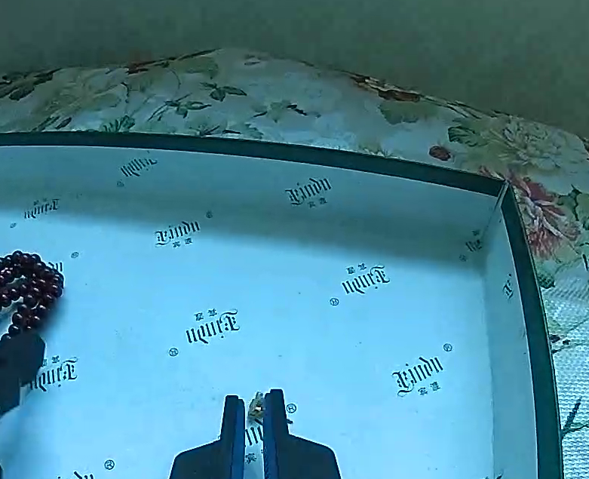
<question>Looking at this photo, would you say pixel (95, 240) is nearer to the camera than pixel (542, 39)? Answer yes or no.</question>
<answer>yes</answer>
<question>Along the viewing direction, how far away is pixel (311, 462)? Measure in centimetres.</question>
<answer>8.9</answer>
<question>Distance, pixel (311, 462) to pixel (542, 39)? Measure in centimetres.</question>
<answer>39.4</answer>
<question>nearer the camera? pixel (135, 59) or pixel (129, 112)</question>
<answer>pixel (129, 112)</answer>
<question>Pixel (332, 151) is how far from the camera? Measure in centimetres.</question>
<answer>17.6</answer>
